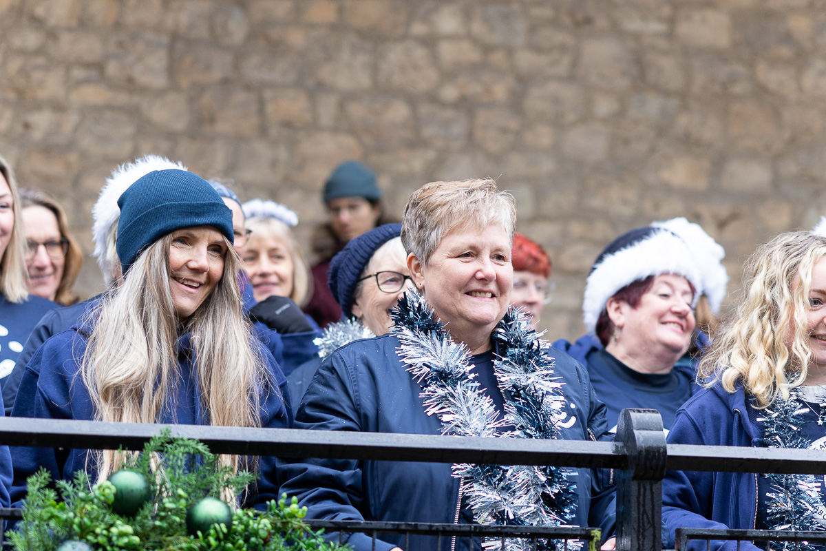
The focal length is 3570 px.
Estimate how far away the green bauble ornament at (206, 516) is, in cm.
509.2
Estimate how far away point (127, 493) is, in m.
5.082
